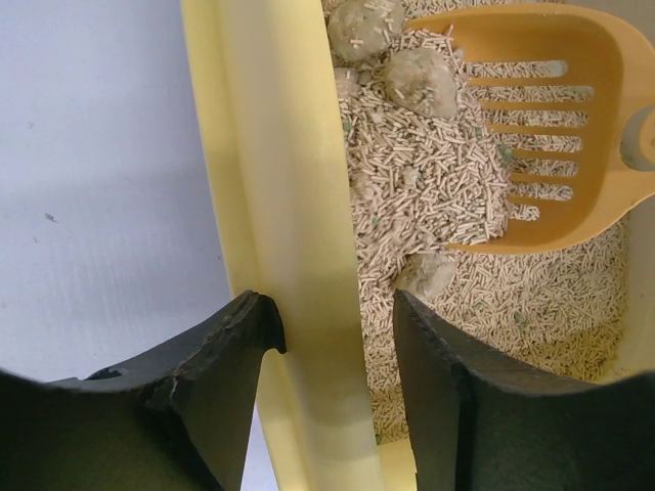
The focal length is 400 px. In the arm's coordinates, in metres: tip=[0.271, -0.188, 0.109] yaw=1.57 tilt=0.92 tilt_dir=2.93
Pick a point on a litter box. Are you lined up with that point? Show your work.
Litter box: at (269, 122)
Where the gripper would land if lowered straight down: (328, 298)
Offset right in the picture ≈ -0.025 m
Offset up in the picture ≈ 0.054 m
Picture right, in the arm's axes = (cos(yaw), sin(yaw)) = (cos(1.57), sin(1.57)) = (0.001, 1.000)
Picture up, in the arm's axes = (-sin(yaw), cos(yaw)) = (-1.000, 0.001)
Move = offset right × picture right + offset up × picture up = -0.025 × (0.001, 1.000) + 0.054 × (-1.000, 0.001) = (-0.054, -0.025) m
New position = tip + move = (0.271, -0.188) + (-0.054, -0.025) = (0.217, -0.213) m
Length of the move = √((-0.054)² + (-0.025)²) = 0.060 m
Lined up (within 0.02 m)? 0.060 ≥ 0.02, so no
